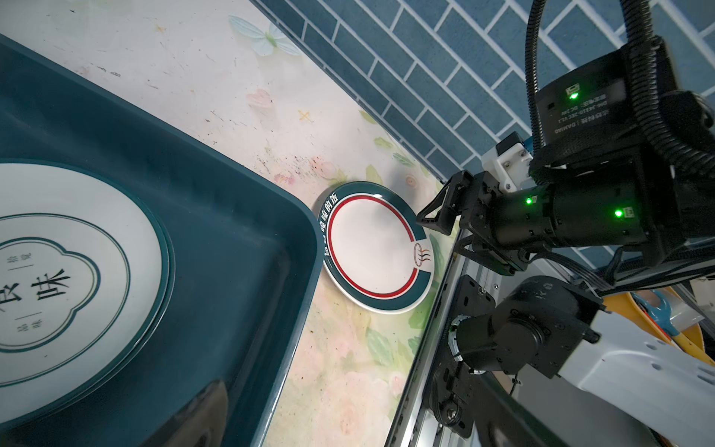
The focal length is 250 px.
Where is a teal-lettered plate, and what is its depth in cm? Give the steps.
Location: (378, 247)
Edges: (340, 186), (408, 310)
Apparent span = √((408 - 340)² + (310 - 186)²) = 141 px
Physical span ≈ 18.3 cm
Distance from the camera = focal length × physical span / apparent span = 250 × 18.3 / 141 = 32.4 cm
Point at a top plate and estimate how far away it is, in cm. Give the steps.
Location: (83, 247)
Edges: (84, 173), (84, 390)
Apparent span = 390 - 173 = 217 px
Physical span ≈ 16.1 cm
Distance from the camera = focal length × physical span / apparent span = 250 × 16.1 / 217 = 18.5 cm
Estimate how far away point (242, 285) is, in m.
0.259
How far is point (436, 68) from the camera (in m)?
0.431
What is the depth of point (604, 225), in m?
0.175
